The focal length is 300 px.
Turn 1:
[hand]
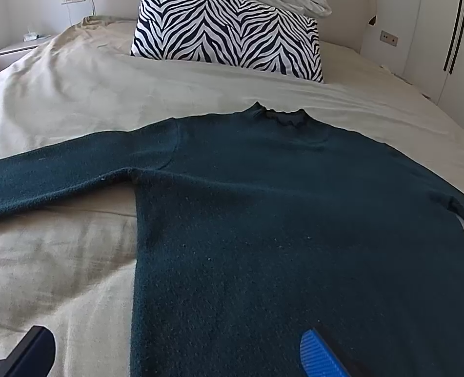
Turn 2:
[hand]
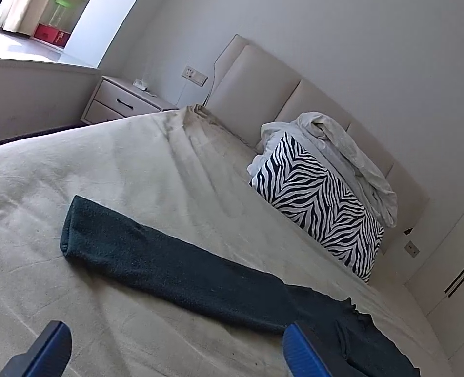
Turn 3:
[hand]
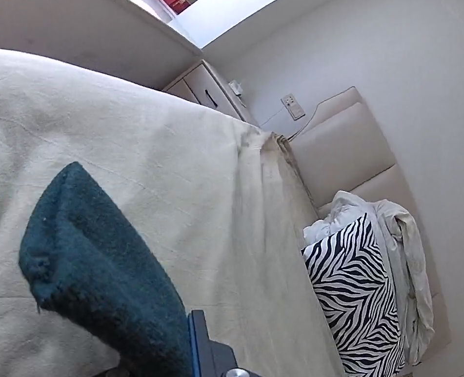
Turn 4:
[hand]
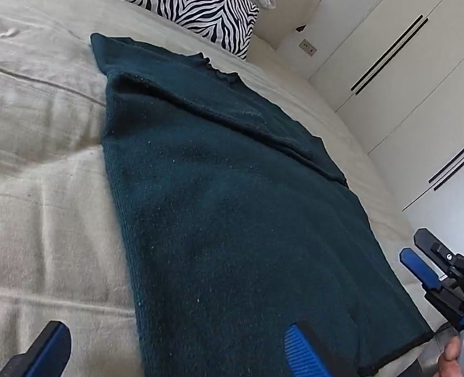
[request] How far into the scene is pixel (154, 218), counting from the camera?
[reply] approximately 0.185 metres
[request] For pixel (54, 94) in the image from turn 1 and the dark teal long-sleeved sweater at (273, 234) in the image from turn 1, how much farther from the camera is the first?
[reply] approximately 0.214 metres
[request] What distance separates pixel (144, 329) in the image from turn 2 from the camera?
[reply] approximately 0.242 metres
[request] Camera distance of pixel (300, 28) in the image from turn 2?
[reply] approximately 1.856 metres
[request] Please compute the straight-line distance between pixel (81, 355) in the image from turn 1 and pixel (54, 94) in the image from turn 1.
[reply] approximately 0.543 metres
